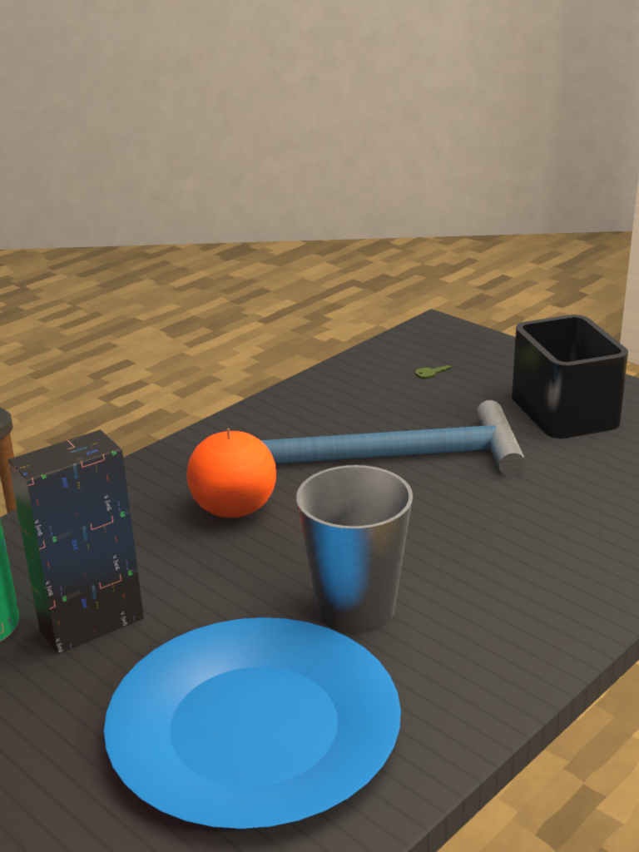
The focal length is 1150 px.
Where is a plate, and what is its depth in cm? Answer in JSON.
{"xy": [252, 722], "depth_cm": 84.3}
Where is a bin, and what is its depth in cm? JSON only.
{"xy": [568, 385], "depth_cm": 116.7}
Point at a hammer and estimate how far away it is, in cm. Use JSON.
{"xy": [411, 443], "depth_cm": 116.0}
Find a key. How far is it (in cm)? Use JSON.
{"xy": [430, 372], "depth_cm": 133.1}
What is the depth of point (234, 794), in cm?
77.9
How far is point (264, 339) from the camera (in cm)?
319.1
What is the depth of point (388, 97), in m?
3.634
